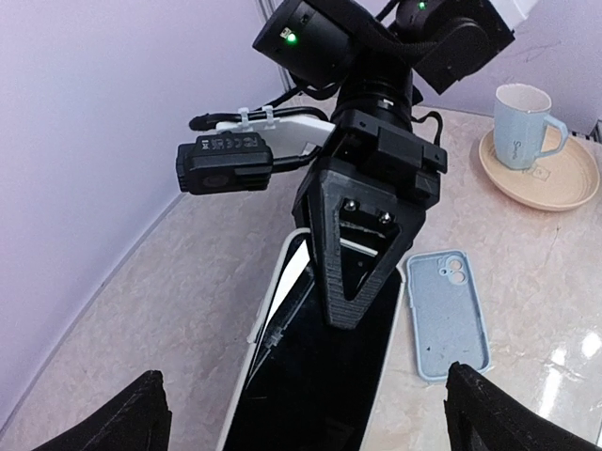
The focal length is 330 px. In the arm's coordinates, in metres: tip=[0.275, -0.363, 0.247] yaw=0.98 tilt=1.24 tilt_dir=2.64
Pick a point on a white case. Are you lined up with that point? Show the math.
White case: at (271, 306)
Where the gripper would land if it went straight down: (342, 427)
Error right in the picture ≈ -0.027 m
Error up in the picture ≈ 0.057 m
Picture right, in the arm's axes = (cos(yaw), sin(yaw)) = (cos(0.98), sin(0.98)) = (0.557, 0.830)
Picture up, in the arm's axes = (-sin(yaw), cos(yaw)) = (-0.830, 0.557)
Move = error right × picture right + error up × picture up = -0.027 × (0.557, 0.830) + 0.057 × (-0.830, 0.557) = (-0.062, 0.009) m
New position = tip + move = (0.275, -0.363) + (-0.062, 0.009) = (0.213, -0.354) m
Distance to move = √((-0.062)² + 0.009²) = 0.063 m
Lined up (within 0.02 m)? 0.063 ≥ 0.02, so no
